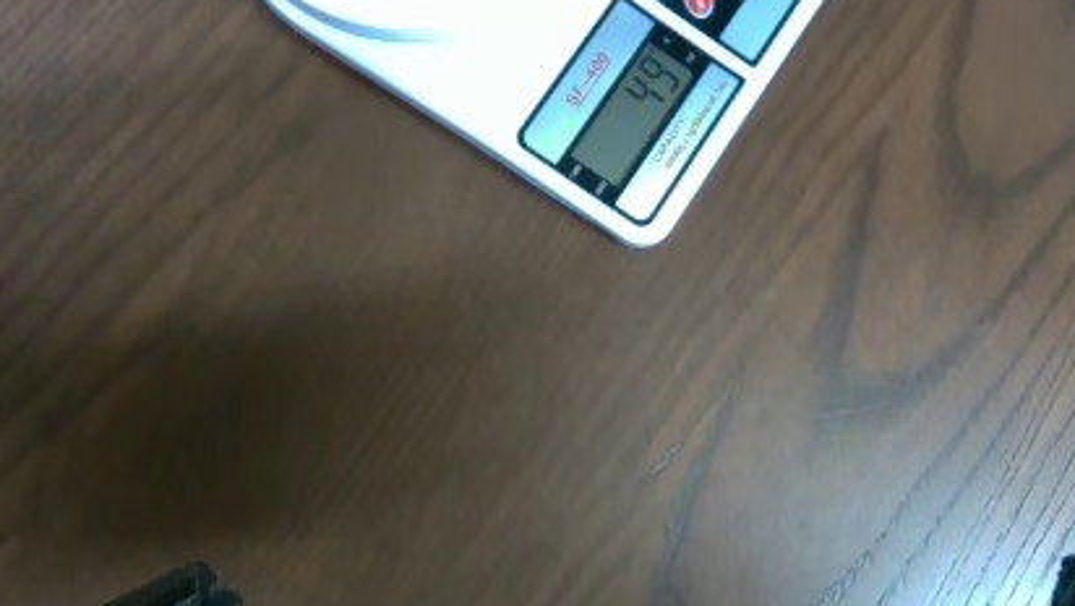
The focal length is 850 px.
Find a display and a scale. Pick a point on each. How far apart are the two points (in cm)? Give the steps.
Display: pixel (637, 105), depth ≈ 30.1 cm
Scale: pixel (585, 43), depth ≈ 30.1 cm
Difference across the image ≈ 2.9 cm
Depth difference = 30.1 - 30.1 = 0.0 cm
Straight-line distance = √(difference across the image² + depth difference²) = √(2.9² + 0.0²) = 2.9 cm
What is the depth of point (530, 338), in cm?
30.4
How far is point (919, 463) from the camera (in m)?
0.303
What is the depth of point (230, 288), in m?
0.302
